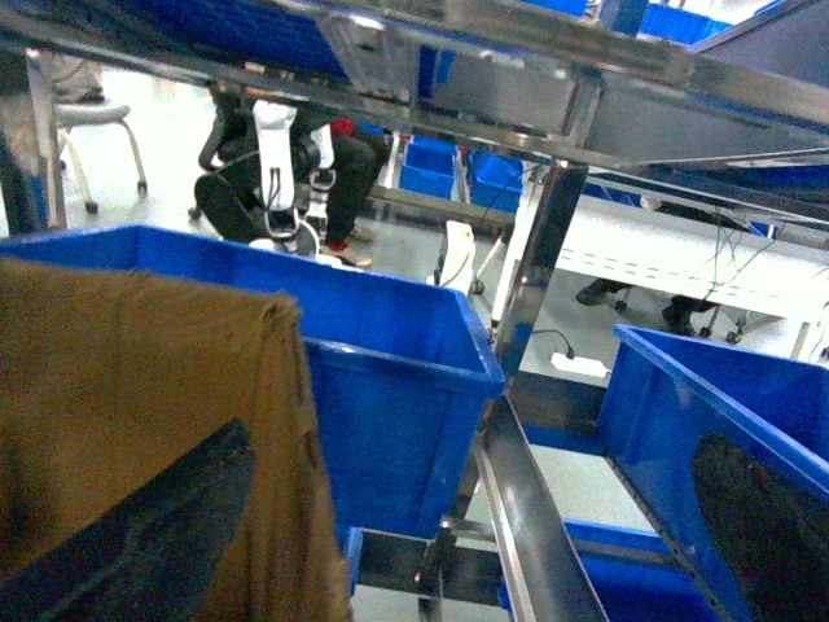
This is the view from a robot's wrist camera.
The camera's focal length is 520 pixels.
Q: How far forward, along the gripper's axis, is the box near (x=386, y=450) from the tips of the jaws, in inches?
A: 10.1 inches
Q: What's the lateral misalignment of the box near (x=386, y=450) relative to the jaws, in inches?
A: 1.8 inches left
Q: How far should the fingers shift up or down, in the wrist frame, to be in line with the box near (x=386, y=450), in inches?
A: 10.0 inches down
